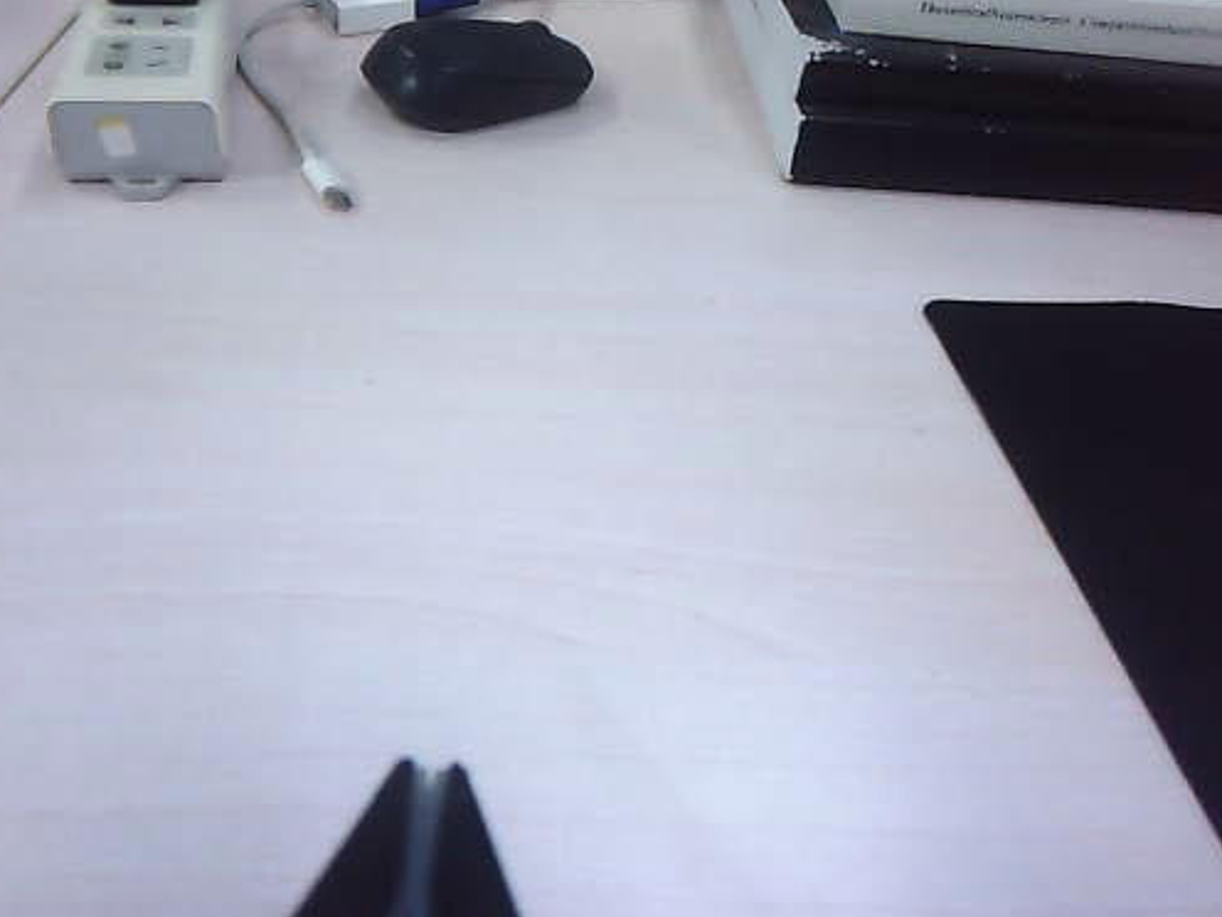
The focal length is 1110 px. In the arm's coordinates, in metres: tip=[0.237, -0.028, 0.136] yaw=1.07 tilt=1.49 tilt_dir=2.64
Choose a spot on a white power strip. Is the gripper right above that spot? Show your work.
White power strip: at (144, 85)
Going straight down, the gripper lands: below the image
Offset right in the image ≈ -0.127 m
Offset up in the image ≈ 0.308 m
Image right, in the arm's axes = (cos(yaw), sin(yaw)) = (cos(1.07), sin(1.07)) = (0.480, 0.877)
Image up, in the arm's axes = (-sin(yaw), cos(yaw)) = (-0.877, 0.480)
Move = offset right × image right + offset up × image up = -0.127 × (0.480, 0.877) + 0.308 × (-0.877, 0.480) = (-0.331, 0.036) m
New position = tip + move = (0.237, -0.028) + (-0.331, 0.036) = (-0.094, 0.008) m
Length of the move = √((-0.331)² + 0.036²) = 0.333 m
Lined up (within 0.02 m)? 0.333 ≥ 0.02, so no
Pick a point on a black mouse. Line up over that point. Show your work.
Black mouse: at (474, 72)
Going straight down, the gripper lands: below the image
Offset right in the image ≈ -0.017 m
Offset up in the image ≈ 0.365 m
Image right, in the arm's axes = (cos(yaw), sin(yaw)) = (cos(1.07), sin(1.07)) = (0.480, 0.877)
Image up, in the arm's axes = (-sin(yaw), cos(yaw)) = (-0.877, 0.480)
Move = offset right × image right + offset up × image up = -0.017 × (0.480, 0.877) + 0.365 × (-0.877, 0.480) = (-0.328, 0.160) m
New position = tip + move = (0.237, -0.028) + (-0.328, 0.160) = (-0.091, 0.132) m
Length of the move = √((-0.328)² + 0.160²) = 0.365 m
Lined up to begin with (within 0.02 m)? 0.365 ≥ 0.02, so no
